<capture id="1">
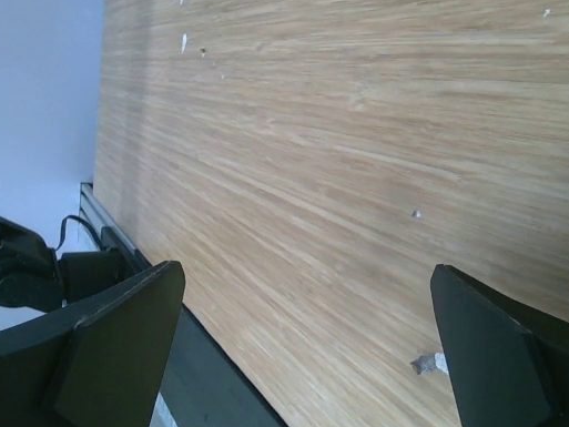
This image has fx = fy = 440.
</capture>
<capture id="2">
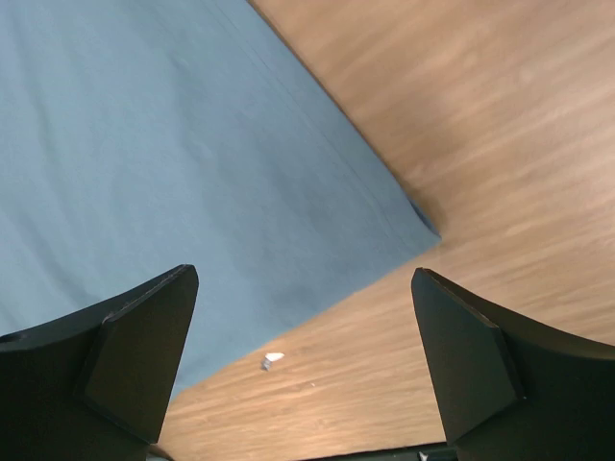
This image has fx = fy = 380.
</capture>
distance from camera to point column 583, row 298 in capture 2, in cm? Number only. 19.5
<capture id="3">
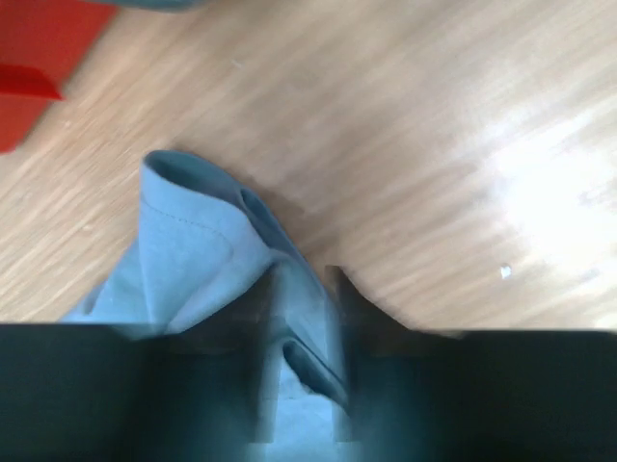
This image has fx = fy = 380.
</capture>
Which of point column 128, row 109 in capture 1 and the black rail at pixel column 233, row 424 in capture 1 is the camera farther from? point column 128, row 109 in capture 1
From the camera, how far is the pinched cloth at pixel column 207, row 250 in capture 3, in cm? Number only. 19.3
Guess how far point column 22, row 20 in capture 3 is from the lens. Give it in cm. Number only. 13.7
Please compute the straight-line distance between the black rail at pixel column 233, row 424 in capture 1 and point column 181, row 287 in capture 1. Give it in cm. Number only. 19.3
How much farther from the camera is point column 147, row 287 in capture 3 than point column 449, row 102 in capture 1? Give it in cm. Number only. 4.7
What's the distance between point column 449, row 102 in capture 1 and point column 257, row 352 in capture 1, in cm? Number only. 19.5
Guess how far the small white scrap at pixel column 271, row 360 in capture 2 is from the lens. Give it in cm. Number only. 29.3
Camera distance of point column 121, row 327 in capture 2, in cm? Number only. 9.0
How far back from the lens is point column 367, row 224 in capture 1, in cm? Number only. 20.0
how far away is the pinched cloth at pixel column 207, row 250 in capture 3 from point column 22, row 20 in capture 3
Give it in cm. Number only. 11.7
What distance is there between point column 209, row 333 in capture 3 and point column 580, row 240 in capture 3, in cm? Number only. 15.2
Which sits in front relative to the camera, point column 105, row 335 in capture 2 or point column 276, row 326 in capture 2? point column 105, row 335 in capture 2
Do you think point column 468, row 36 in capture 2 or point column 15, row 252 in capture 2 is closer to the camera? point column 468, row 36 in capture 2
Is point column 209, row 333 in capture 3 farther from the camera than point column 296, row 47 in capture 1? No.
